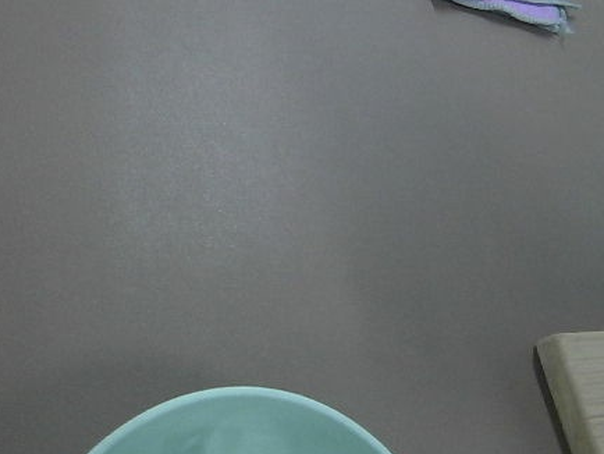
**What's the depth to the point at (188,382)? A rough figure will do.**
10 in

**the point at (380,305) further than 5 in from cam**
yes

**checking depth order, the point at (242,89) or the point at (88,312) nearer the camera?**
the point at (88,312)

